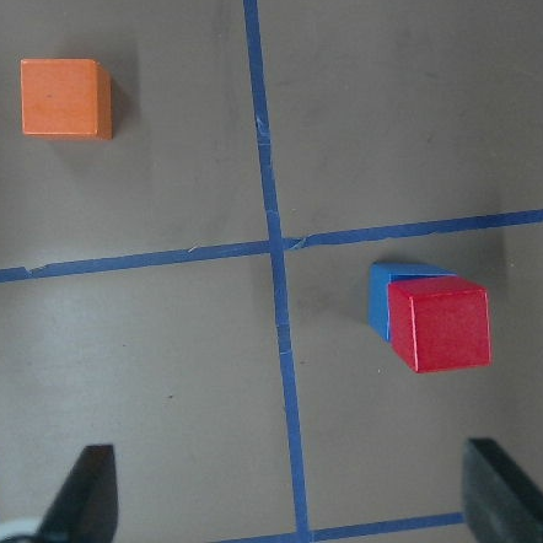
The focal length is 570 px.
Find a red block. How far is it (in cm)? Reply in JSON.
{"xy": [439, 312], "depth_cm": 34.5}
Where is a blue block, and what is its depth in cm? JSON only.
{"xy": [383, 273], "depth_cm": 40.5}
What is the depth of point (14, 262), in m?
0.428
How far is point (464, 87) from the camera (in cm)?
42.6
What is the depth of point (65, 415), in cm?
44.2
